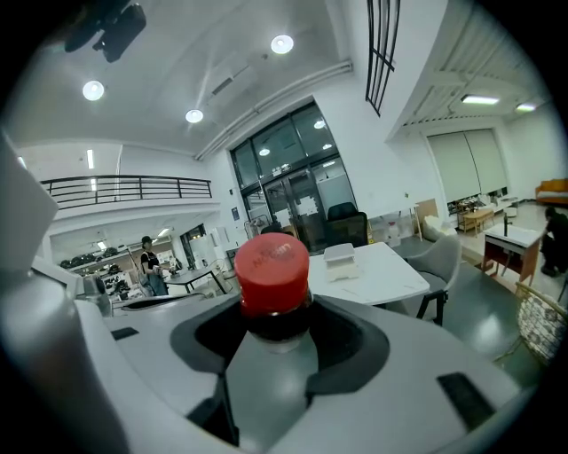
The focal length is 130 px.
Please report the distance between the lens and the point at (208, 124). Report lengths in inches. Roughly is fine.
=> roughly 142 inches
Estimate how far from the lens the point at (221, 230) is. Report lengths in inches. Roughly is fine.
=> roughly 186 inches
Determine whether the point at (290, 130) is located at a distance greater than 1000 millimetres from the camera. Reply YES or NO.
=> YES
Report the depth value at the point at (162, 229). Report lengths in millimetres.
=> roughly 4149 millimetres
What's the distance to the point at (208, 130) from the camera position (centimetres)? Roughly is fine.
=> roughly 391 centimetres
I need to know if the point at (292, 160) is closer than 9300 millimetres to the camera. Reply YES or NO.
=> YES
